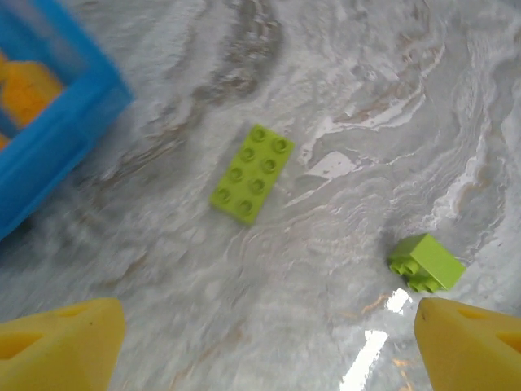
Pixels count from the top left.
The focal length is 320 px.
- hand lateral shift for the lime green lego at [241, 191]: left by 1.8 cm
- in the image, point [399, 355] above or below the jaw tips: below
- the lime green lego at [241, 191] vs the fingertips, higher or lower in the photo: higher
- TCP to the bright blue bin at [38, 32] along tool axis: 13.0 cm
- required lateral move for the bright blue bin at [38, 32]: left
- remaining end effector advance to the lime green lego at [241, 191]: 11.8 cm
